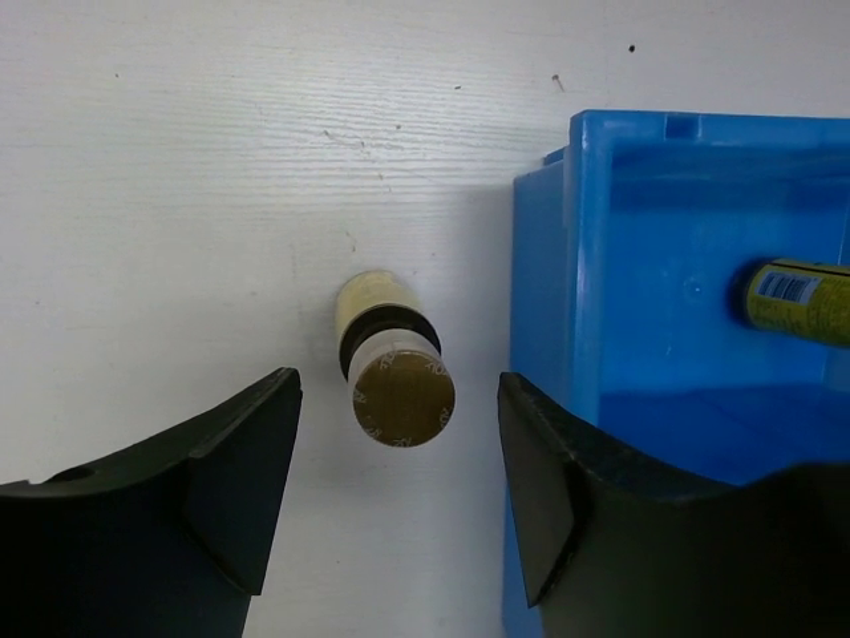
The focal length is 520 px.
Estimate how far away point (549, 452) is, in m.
0.09
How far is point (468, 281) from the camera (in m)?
0.29
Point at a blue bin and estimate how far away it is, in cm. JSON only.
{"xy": [639, 219], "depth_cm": 29.4}
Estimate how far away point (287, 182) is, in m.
0.27
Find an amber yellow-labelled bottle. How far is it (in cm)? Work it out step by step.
Position in the image: (786, 295)
Edge pixels: (788, 333), (798, 262)
Apparent size = √((798 - 788)² + (333 - 262)²) = 72 px
True size ≈ 3.8 cm
Depth = focal length × true size / apparent size = 520 × 3.8 / 72 = 27.4 cm
